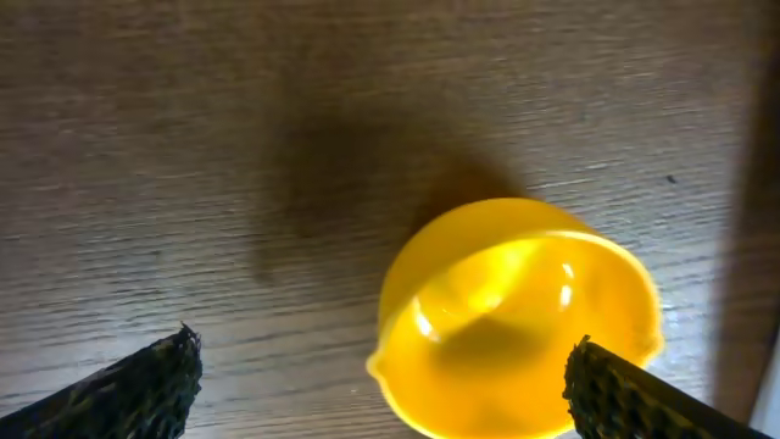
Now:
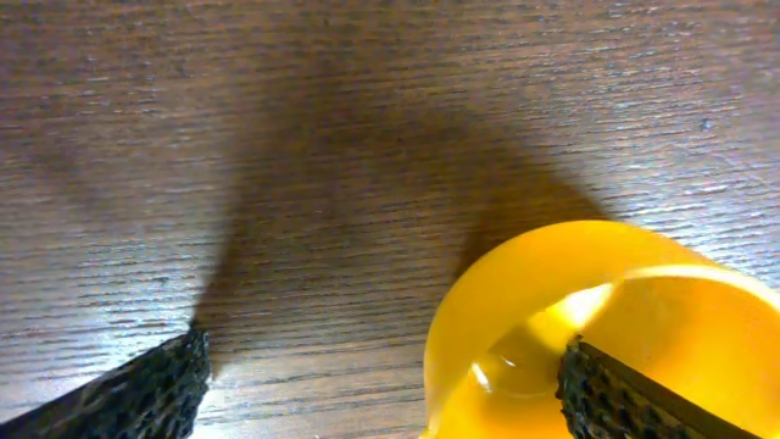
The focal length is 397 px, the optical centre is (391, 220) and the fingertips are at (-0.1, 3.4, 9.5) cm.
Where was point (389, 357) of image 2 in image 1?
[349, 315]
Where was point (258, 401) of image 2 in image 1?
[241, 358]
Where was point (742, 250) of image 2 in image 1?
[625, 215]
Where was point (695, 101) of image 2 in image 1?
[574, 99]
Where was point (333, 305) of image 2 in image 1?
[301, 270]
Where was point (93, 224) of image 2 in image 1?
[99, 207]
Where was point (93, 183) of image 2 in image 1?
[99, 172]
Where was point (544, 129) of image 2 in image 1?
[462, 122]
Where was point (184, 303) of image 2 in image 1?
[176, 272]
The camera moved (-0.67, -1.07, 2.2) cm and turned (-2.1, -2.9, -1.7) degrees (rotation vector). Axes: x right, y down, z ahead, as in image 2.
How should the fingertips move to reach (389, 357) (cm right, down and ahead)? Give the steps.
Same point in image 1: (349, 315)
Lens distortion: small
Without the rotation = (349, 315) rotated by (2.1, 2.9, 1.7) degrees = (367, 298)
Parallax in y = 298 - 357 = -59 px
Pixels from centre = 298 - 220 = 78 px
Depth = (focal length * move down - pixels from centre * move ahead) / parallax = (397 * (-1.07) - 78 * 2.2) / (-59) = (-424.79 - 171.6) / (-59) = -596.39 / (-59) = 10.1 cm
Right of the camera = (x - centre x) * depth / focal length = (389 - 391) * 10.1 / 397 = -0.1 cm
Down from the camera = (y - centre y) * depth / focal length = (357 - 220) * 10.1 / 397 = 3.5 cm
Offset = (right, down, depth) - fingertips = (-0.1, 3.5, 10.1) - (-0.1, 3.4, 9.5) = (0.0, 0.1, 0.6) cm
Between the fingers? yes
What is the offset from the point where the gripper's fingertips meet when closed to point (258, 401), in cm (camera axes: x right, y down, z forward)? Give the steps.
Same point in image 1: (241, 358)
Lens distortion: small
Without the rotation = (241, 358) rotated by (2.1, 2.9, 1.7) degrees = (261, 336)
Parallax in y = 336 - 401 = -65 px
Pixels from centre = 336 - 220 = 116 px
Depth = (focal length * move down - pixels from centre * move ahead) / parallax = (397 * (-1.07) - 116 * 2.2) / (-65) = (-424.79 - 255.2) / (-65) = -679.99 / (-65) = 10.5 cm
Right of the camera = (x - centre x) * depth / focal length = (258 - 391) * 10.5 / 397 = -3.5 cm
Down from the camera = (y - centre y) * depth / focal length = (401 - 220) * 10.5 / 397 = 4.8 cm
Offset = (right, down, depth) - fingertips = (-3.5, 4.8, 10.5) - (-0.1, 3.4, 9.5) = (-3.4, 1.4, 1.0) cm
Between the fingers? maybe
